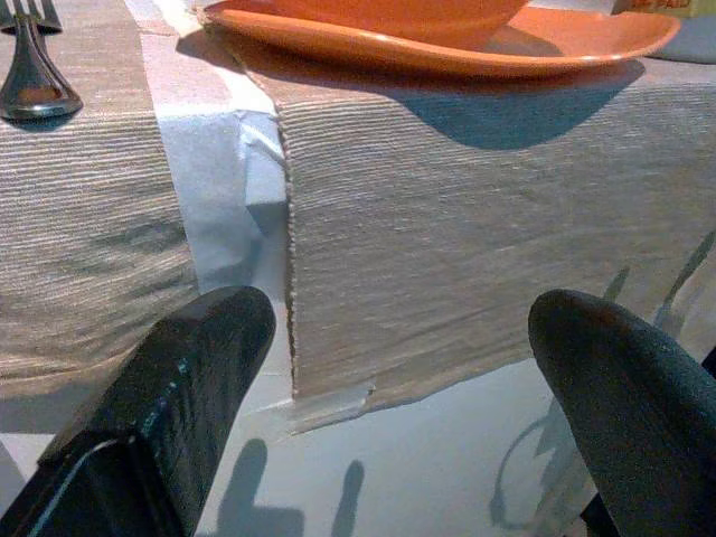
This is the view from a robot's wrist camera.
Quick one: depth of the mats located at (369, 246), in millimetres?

190 mm

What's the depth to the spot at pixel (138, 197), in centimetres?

13.8 cm

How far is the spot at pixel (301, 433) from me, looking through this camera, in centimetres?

28.8 cm

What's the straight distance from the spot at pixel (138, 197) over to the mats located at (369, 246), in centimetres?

8.9 cm

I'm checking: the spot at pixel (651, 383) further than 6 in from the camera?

no

